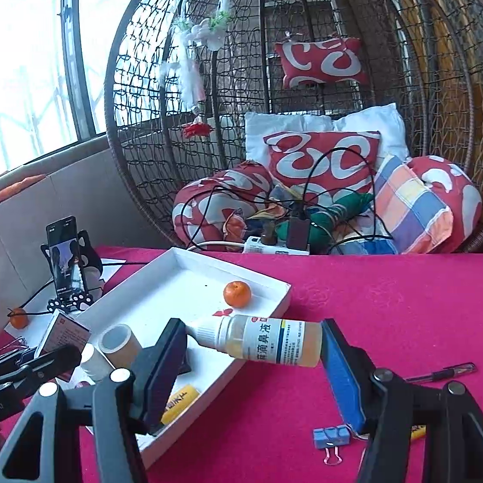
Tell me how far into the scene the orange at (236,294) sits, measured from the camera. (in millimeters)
Approximately 373 millimeters.
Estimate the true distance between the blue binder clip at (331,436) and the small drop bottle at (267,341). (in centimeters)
Approximately 17.0 centimeters.
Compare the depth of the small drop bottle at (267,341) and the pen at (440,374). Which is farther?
The pen.
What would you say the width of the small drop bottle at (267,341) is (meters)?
Approximately 0.020 meters.
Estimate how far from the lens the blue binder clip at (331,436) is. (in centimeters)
Approximately 19.3 centimeters.
